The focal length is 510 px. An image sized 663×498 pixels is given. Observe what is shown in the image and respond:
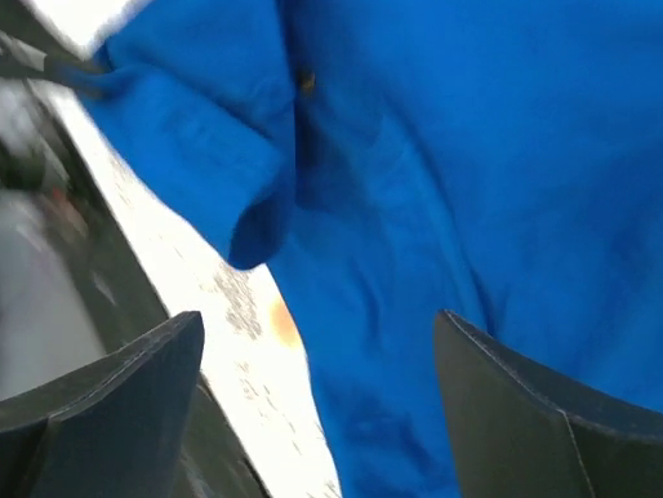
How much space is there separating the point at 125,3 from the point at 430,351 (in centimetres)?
45.0

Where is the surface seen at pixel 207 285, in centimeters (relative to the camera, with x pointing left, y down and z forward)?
(10.3, 3.0, 41.8)

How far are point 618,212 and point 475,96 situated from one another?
8.2cm

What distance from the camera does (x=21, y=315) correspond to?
0.70 meters

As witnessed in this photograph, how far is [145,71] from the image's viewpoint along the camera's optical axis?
0.734 feet

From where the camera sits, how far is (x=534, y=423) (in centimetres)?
7.9

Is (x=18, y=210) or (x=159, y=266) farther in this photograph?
(x=18, y=210)

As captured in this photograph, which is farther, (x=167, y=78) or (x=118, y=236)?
(x=118, y=236)

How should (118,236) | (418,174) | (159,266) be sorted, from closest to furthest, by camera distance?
(418,174)
(159,266)
(118,236)

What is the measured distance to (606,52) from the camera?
0.20m

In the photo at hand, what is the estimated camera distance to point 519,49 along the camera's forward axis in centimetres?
22.7

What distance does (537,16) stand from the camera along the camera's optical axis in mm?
221

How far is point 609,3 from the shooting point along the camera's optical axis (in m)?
0.20

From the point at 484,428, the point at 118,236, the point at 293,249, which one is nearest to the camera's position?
the point at 484,428

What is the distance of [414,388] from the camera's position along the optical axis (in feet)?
0.93

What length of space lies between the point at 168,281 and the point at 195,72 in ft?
0.79

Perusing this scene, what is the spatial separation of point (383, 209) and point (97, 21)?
440mm

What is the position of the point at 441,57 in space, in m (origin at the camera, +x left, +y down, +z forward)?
(-0.054, -0.094, 0.252)

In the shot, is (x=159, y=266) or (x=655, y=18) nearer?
(x=655, y=18)

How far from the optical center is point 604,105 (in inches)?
8.15

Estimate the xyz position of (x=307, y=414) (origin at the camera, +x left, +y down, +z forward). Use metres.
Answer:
(0.017, 0.115, 0.348)

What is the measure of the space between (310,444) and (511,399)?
28.4 centimetres

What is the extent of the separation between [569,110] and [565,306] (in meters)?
0.09
